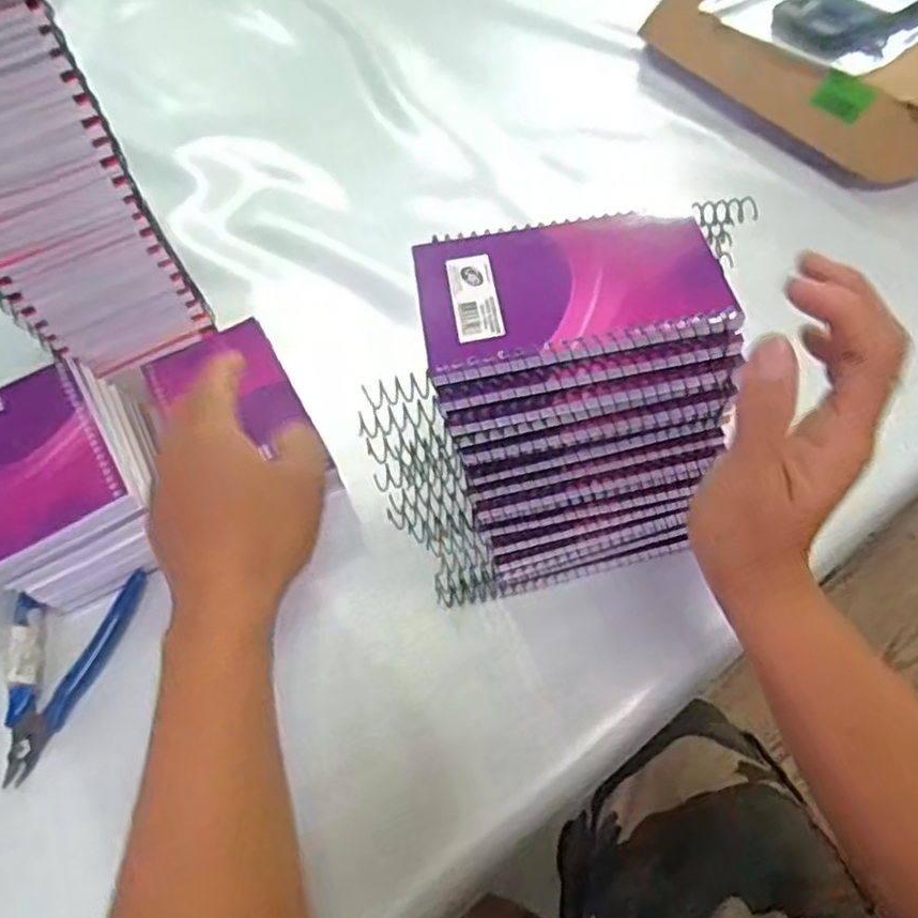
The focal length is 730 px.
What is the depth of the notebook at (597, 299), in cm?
31.4
